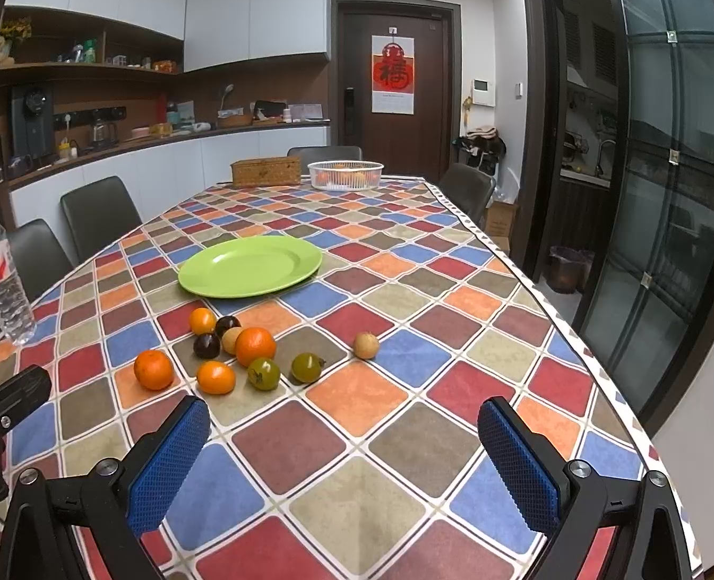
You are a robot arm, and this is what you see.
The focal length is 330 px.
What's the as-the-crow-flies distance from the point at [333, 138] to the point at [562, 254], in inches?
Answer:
71.0 inches
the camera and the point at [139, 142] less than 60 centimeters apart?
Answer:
no
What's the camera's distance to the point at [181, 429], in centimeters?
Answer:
8.5 centimeters
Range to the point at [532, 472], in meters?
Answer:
0.067 meters
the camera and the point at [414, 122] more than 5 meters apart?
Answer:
no
